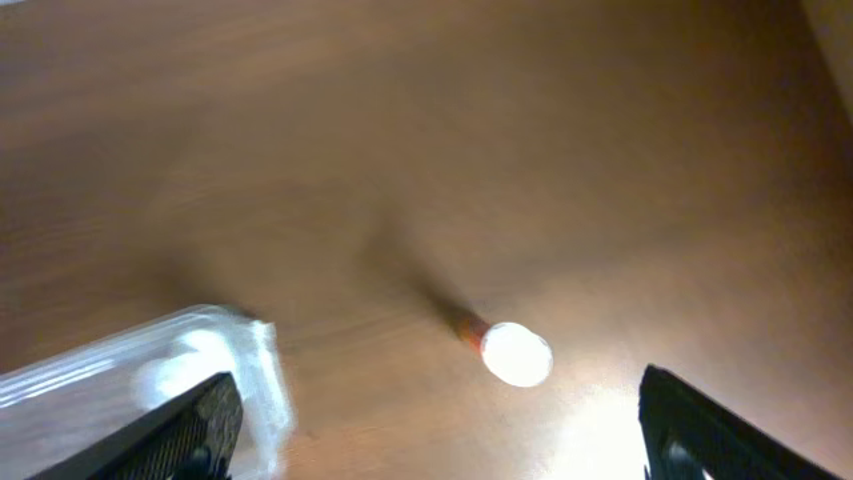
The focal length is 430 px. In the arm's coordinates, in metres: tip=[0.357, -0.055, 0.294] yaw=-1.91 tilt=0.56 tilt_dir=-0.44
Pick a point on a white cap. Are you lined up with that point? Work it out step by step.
White cap: at (513, 348)
Where the gripper would land: (403, 317)
Gap right in the picture ≈ 0.067 m
Gap up in the picture ≈ -0.011 m
Picture right, in the arm's axes = (cos(yaw), sin(yaw)) = (cos(-1.91), sin(-1.91)) = (-0.333, -0.943)
Picture up, in the arm's axes = (-sin(yaw), cos(yaw)) = (0.943, -0.333)
Move = gap right * picture right + gap up * picture up = 0.067 * (-0.333, -0.943) + (-0.011) * (0.943, -0.333) = (-0.033, -0.060) m
New position = tip + move = (0.357, -0.055) + (-0.033, -0.060) = (0.324, -0.115) m
Distance to move = sqrt((-0.033)^2 + (-0.060)^2) = 0.068 m
Lined up (within 0.02 m)? 0.068 >= 0.02, so no
